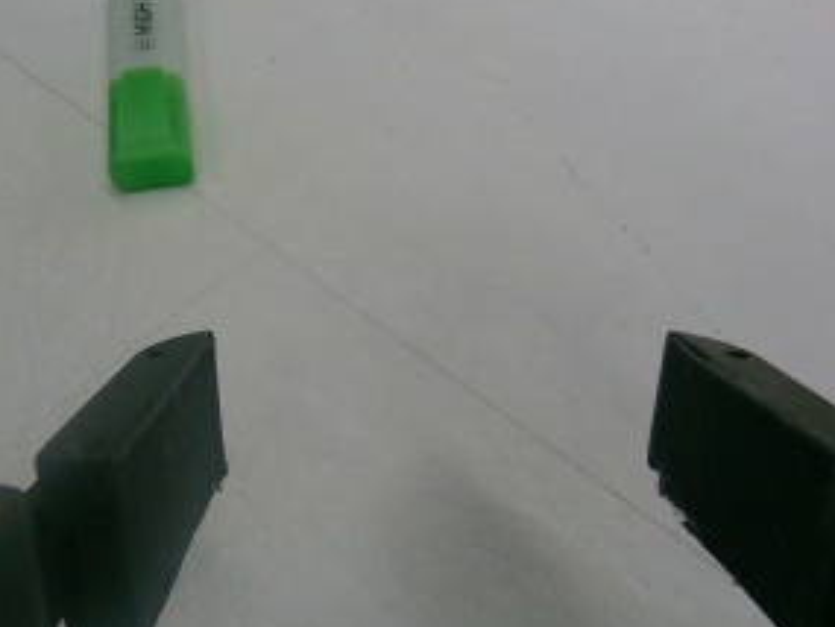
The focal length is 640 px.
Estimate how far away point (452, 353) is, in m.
0.16
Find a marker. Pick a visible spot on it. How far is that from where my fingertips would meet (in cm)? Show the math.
Where the fingertips would meet: at (430, 373), depth ≈ 11.2 cm
Marker: at (150, 118), depth ≈ 18.9 cm
Ahead = object depth - fingertip depth = 18.9 - 11.2 = 7.7 cm
Right of the fingertips ≈ -7.7 cm
Down from the fingertips ≈ -7.1 cm
Total distance = sqrt(ahead^2 + right^2 + down^2) = sqrt(7.7^2 + (-7.7)^2 + (-7.1)^2) = 13.0 cm
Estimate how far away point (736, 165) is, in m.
0.21
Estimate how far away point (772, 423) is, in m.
0.07
